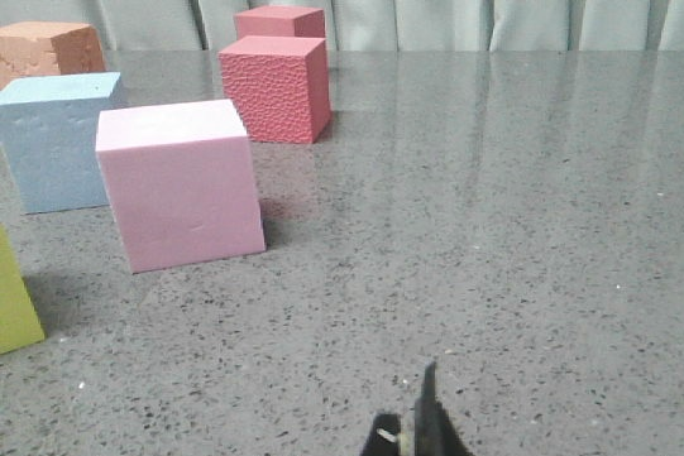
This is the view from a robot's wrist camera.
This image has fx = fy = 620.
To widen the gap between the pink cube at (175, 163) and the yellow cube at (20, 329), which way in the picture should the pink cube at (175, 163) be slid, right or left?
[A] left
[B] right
B
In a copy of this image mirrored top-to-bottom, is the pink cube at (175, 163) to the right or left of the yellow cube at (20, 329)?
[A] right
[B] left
A
